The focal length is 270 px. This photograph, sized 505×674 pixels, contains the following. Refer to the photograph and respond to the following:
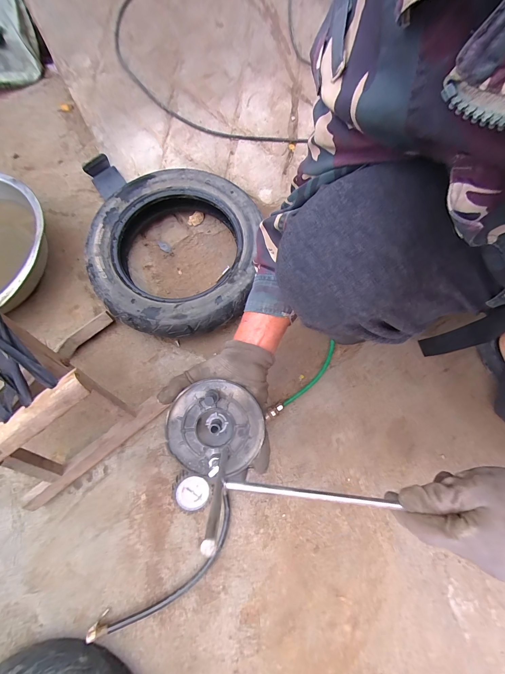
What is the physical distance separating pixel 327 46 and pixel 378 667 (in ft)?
2.71

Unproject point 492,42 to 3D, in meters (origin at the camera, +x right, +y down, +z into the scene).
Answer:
(0.104, -0.127, 0.117)

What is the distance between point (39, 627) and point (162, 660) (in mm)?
219

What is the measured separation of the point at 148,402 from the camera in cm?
52.0

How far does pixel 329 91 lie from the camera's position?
19.6cm

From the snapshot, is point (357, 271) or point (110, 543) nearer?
point (357, 271)

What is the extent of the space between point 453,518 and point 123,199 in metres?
0.75

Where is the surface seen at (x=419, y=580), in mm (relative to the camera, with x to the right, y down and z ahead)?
(304, 443, 491)

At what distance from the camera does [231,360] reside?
36.5 centimetres

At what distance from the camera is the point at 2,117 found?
0.77 meters

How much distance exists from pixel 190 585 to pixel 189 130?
1012 millimetres

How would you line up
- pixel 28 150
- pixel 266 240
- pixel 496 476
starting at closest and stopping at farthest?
pixel 496 476
pixel 266 240
pixel 28 150

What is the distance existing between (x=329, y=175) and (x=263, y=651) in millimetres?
717

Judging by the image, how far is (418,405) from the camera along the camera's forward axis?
0.54 meters

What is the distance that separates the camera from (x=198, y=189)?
602mm

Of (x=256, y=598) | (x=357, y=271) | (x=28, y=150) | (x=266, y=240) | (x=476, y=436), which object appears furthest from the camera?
(x=28, y=150)

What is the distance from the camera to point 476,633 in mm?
472

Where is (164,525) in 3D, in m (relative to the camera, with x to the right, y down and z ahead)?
(-0.161, 0.345, 0.495)

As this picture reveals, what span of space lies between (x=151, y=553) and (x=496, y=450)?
0.68 meters

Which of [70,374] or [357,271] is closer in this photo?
[357,271]

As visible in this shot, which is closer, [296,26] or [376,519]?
[376,519]

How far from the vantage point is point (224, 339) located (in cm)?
58.6

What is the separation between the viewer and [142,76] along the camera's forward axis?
71.3cm
